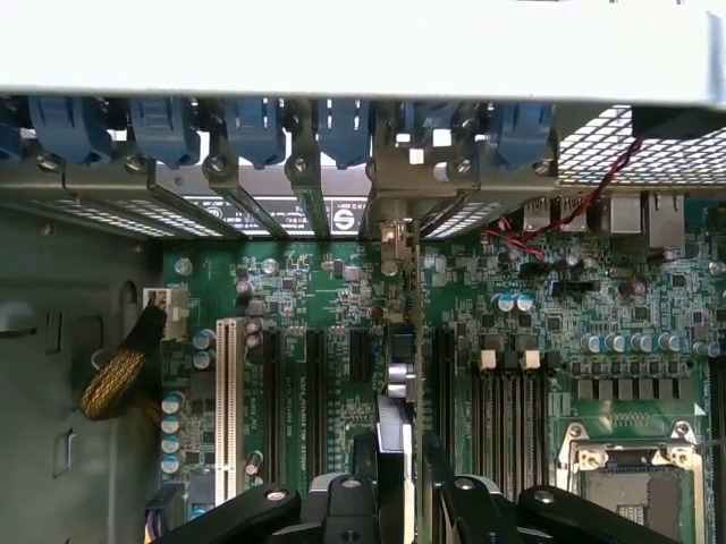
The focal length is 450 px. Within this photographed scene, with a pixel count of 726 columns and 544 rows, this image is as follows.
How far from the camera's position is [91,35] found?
67 mm

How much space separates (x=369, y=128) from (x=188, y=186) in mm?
49

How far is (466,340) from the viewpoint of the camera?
0.220 meters

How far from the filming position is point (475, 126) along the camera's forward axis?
10.9 centimetres

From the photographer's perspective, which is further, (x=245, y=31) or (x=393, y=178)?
(x=393, y=178)

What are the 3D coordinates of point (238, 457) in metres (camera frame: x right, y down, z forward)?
(-0.057, 0.084, 0.206)

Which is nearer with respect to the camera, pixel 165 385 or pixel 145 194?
pixel 145 194

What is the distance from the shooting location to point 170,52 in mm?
67

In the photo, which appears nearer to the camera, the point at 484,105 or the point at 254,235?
the point at 484,105

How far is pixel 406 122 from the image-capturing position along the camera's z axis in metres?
0.108

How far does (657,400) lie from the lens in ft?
0.734

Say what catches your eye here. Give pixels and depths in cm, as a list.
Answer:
- gpu [390, 438]: 12.1 cm

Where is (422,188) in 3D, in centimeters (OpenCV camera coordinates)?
(1.5, -2.3, 11.4)

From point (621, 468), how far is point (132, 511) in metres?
0.232

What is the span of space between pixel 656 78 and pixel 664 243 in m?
0.155

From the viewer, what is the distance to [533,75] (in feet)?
0.231

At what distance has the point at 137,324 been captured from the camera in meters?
0.162

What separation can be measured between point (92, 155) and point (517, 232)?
177 mm
